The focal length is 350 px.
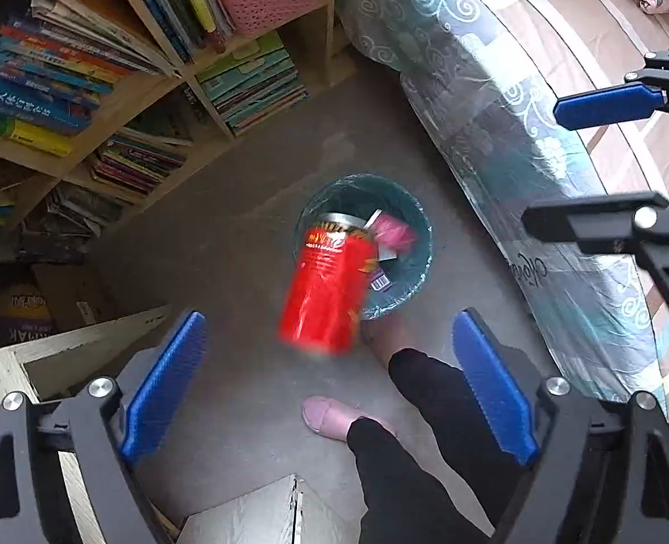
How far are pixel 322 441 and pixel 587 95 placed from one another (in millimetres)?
938

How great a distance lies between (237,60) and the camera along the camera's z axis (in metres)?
0.591

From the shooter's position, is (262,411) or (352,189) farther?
(262,411)

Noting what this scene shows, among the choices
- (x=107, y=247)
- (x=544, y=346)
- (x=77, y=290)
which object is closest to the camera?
(x=77, y=290)

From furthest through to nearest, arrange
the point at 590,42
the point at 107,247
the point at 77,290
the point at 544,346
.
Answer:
the point at 544,346, the point at 107,247, the point at 77,290, the point at 590,42

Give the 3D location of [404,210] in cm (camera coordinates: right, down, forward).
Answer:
(13.4, -11.6, 64.8)

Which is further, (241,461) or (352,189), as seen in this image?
(241,461)

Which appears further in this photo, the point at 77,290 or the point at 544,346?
the point at 544,346

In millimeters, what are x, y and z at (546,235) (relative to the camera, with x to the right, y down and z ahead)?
(75, -11, 107)

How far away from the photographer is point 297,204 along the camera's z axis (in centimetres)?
86.2

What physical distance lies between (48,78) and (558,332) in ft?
3.602

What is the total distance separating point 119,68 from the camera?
0.425m

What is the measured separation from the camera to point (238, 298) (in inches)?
33.66

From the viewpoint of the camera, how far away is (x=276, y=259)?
861 millimetres

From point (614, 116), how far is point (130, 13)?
0.539 m

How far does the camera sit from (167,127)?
739 mm

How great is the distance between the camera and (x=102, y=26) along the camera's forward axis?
0.873 ft

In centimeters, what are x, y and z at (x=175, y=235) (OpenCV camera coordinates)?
(-41.6, -8.8, 84.1)

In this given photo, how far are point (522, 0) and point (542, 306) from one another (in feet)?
2.108

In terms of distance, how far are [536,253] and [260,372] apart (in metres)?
0.701

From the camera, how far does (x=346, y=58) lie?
0.834 meters

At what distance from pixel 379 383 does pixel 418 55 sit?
768 mm

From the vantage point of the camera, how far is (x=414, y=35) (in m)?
0.512
